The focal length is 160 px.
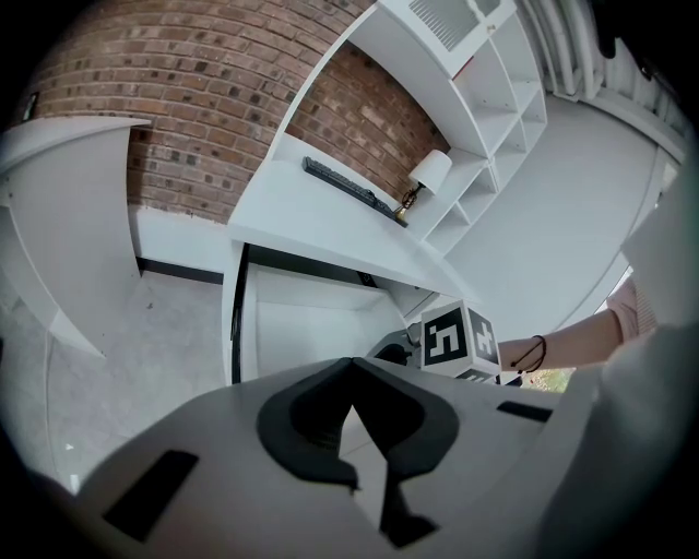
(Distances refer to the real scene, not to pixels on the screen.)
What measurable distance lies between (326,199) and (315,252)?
0.729 feet

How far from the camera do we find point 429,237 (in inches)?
38.53

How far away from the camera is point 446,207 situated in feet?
2.16

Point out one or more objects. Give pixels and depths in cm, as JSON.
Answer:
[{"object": "lamp", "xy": [431, 176], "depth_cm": 60.2}, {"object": "keyboard", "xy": [343, 185], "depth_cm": 52.9}]

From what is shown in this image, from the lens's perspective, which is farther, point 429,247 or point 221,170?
point 429,247

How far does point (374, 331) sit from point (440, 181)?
2.316ft

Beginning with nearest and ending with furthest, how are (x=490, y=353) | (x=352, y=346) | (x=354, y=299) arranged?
1. (x=490, y=353)
2. (x=352, y=346)
3. (x=354, y=299)

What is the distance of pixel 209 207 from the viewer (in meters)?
0.57

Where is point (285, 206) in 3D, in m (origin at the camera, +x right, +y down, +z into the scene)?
(-0.078, -0.090, 0.187)

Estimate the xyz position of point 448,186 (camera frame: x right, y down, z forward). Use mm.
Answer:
(469, -440, 650)

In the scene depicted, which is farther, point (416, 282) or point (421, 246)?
point (421, 246)

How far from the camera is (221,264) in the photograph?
0.78 metres

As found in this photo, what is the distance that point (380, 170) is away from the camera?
72.6cm

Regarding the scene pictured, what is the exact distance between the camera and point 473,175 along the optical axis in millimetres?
553

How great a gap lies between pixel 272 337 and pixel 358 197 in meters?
0.55

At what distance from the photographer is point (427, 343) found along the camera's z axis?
15.9cm

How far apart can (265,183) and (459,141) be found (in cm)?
87.5

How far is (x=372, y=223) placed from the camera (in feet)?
1.33
